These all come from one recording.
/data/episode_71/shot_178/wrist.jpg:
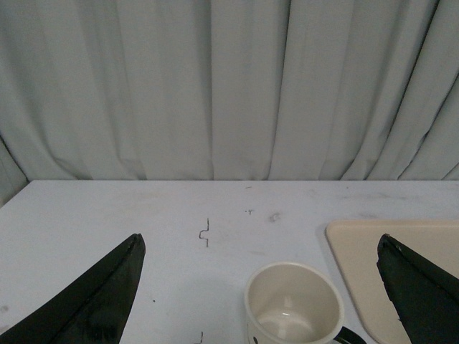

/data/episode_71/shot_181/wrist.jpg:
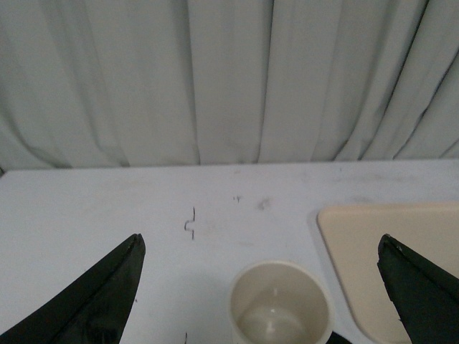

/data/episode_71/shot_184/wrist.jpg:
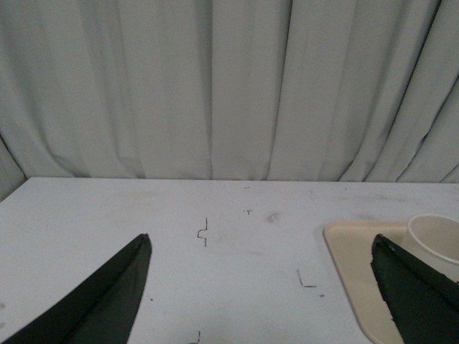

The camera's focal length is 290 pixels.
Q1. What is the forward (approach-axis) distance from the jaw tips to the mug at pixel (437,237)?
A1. 0.232 m

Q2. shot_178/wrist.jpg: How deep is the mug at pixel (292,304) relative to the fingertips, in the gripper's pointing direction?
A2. 0.144 m

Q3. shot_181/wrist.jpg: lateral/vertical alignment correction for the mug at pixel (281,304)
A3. 0.051 m right and 0.223 m down

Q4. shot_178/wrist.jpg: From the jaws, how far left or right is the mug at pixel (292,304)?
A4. 0.068 m right

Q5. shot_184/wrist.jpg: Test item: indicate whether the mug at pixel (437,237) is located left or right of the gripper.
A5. right

